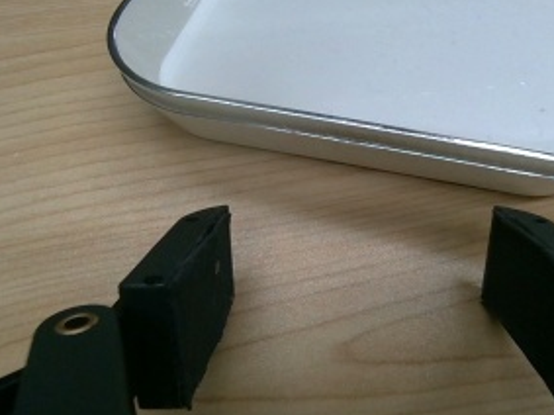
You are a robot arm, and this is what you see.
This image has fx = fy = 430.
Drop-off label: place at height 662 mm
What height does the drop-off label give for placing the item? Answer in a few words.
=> 662 mm
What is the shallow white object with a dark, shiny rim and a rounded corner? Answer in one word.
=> Tray
I'd like the distance from the camera to point <470, 177>.
=> 4.3 in
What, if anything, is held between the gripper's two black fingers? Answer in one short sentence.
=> The gripper is not holding anything.
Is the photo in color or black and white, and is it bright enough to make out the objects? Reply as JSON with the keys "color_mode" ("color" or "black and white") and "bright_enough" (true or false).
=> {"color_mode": "color", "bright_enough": true}
Work out how far the white rectangular tray @ <394, 65> is from point <337, 367>.
=> 4.0 in
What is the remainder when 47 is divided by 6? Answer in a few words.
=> The remainder is 5
